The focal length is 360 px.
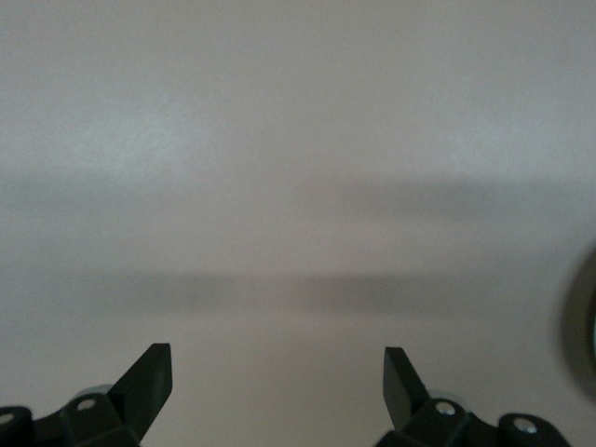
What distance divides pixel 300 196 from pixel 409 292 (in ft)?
0.40

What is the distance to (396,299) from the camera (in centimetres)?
30.5

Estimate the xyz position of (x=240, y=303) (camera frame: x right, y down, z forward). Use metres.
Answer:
(-0.051, 0.063, 0.303)

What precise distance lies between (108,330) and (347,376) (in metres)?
0.21

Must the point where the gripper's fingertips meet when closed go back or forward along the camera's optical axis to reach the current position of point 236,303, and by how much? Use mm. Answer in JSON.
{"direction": "forward", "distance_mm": 139}

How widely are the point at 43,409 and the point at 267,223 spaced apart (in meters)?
0.26

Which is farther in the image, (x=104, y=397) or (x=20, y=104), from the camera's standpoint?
(x=20, y=104)

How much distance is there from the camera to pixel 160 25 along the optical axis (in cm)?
26.9

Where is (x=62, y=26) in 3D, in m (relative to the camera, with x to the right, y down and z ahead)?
(-0.178, -0.151, 0.268)

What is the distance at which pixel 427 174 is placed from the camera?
11.34 inches

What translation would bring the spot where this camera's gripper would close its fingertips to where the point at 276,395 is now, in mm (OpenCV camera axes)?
(-12, 86, 153)

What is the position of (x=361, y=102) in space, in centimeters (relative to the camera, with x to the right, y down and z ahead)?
(4.7, -9.7, 27.9)

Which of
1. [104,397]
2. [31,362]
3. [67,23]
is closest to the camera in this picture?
[104,397]

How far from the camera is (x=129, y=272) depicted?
0.977 feet

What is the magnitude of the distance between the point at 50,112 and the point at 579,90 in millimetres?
412

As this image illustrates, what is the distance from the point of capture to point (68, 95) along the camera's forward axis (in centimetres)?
27.6

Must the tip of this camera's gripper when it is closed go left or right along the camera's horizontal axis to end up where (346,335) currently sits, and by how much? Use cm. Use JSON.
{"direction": "right", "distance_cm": 5.0}

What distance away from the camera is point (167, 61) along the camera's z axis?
27.3 centimetres

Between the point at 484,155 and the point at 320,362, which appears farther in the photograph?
the point at 320,362

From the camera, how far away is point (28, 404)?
1.038ft

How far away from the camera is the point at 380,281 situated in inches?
11.88

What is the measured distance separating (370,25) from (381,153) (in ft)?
0.31

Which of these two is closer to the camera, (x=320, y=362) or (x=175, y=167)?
(x=175, y=167)

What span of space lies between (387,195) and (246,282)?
13.6 cm

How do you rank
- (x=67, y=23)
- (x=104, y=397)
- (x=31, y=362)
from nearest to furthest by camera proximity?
1. (x=104, y=397)
2. (x=67, y=23)
3. (x=31, y=362)

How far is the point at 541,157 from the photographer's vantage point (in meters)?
0.29

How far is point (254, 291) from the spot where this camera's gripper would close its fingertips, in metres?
0.14
